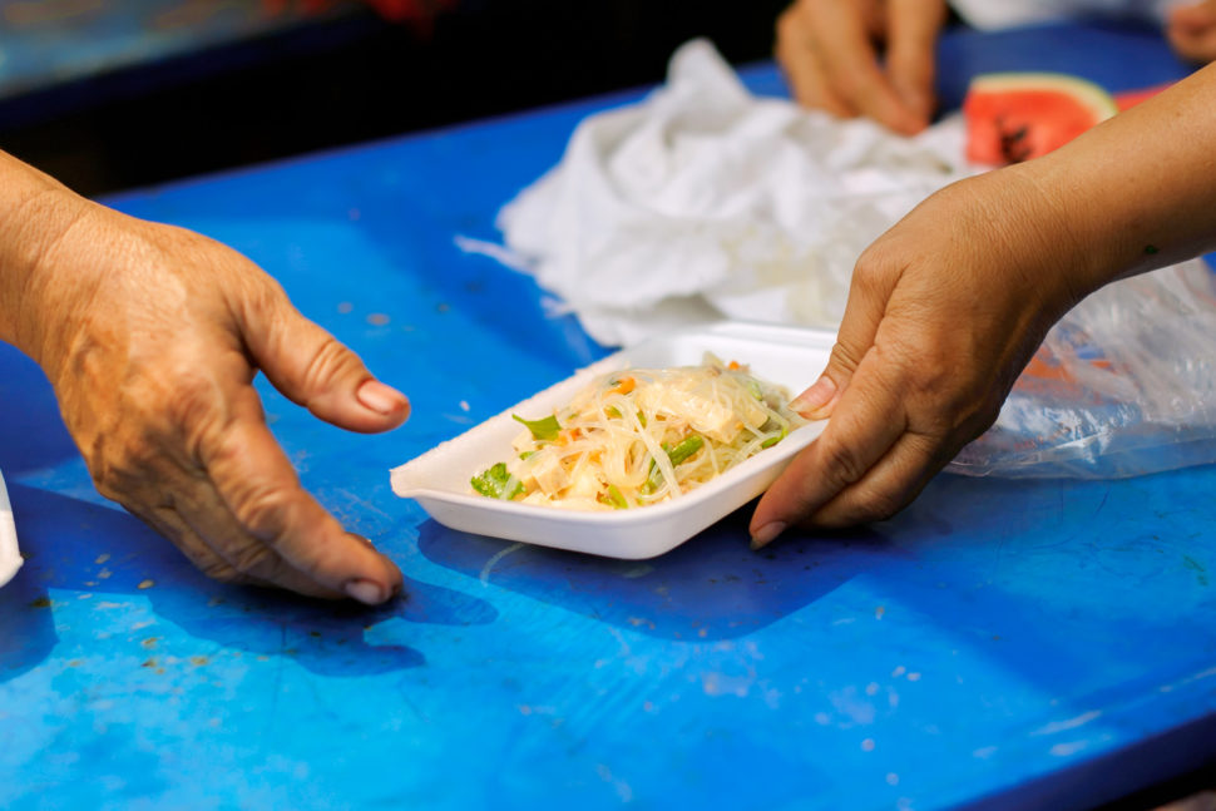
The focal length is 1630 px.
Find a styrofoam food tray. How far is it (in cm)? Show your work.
Position in the image: (639, 522)
Endpoints: (433, 514), (824, 364)
Span in the image = √((824 − 433)² + (514 − 364)²) = 419 px
Actual span ≈ 17.0 cm
Depth = focal length × actual span ÷ span in the image = 1630 × 17.0 ÷ 419 = 66.1 cm
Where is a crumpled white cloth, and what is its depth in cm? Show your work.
Position in the image: (717, 206)
Endpoints: (507, 243), (962, 164)
Span in the image = √((962 − 507)² + (243 − 164)²) = 462 px
Actual span ≈ 26.1 cm
Depth = focal length × actual span ÷ span in the image = 1630 × 26.1 ÷ 462 = 92.1 cm
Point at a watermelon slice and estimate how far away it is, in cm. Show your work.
Position in the image: (1029, 114)
Endpoints: (967, 127), (1112, 98)
Span in the image = √((1112 − 967)² + (127 − 98)²) = 148 px
Actual span ≈ 9.3 cm
Depth = focal length × actual span ÷ span in the image = 1630 × 9.3 ÷ 148 = 102.4 cm
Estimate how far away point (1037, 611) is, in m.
0.639
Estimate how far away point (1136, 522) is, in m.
0.688
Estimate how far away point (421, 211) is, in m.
1.021
